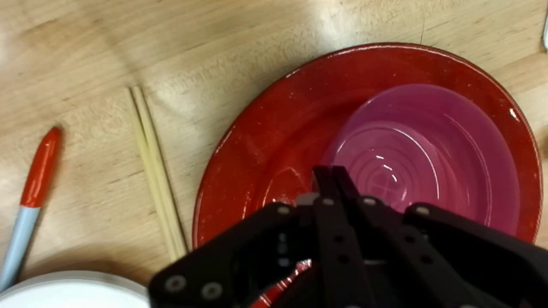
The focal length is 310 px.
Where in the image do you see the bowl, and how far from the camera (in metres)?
(479, 170), 0.202 metres

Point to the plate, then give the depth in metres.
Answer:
(257,149), 0.204 metres

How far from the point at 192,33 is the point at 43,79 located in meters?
0.10

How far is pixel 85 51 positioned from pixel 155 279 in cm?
16.8

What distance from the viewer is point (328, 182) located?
0.15m

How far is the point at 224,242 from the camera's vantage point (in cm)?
10.0

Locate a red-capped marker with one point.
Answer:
(39,170)

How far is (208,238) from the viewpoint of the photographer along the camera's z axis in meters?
0.21

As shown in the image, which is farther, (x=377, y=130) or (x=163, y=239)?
(x=163, y=239)

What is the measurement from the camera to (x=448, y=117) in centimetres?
19.8

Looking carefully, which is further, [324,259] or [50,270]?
[50,270]

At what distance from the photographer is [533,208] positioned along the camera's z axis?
0.23 meters

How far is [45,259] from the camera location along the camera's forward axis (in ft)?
0.72

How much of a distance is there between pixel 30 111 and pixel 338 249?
0.682ft

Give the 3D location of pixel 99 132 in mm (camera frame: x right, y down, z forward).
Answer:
(-114, -14, 205)

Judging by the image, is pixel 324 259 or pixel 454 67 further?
pixel 454 67

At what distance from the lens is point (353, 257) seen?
8.7cm

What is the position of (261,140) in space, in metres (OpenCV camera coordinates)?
(-0.008, -0.009, 0.203)

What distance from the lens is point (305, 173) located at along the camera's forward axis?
0.736 ft

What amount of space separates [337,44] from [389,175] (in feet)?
0.32
